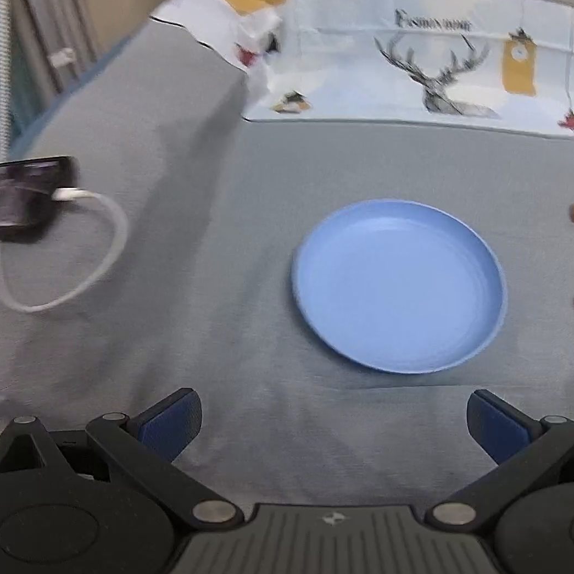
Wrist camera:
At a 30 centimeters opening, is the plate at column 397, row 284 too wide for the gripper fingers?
Nope.
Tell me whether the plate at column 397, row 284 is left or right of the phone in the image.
Right.
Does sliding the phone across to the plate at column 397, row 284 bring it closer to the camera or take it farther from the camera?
Farther.
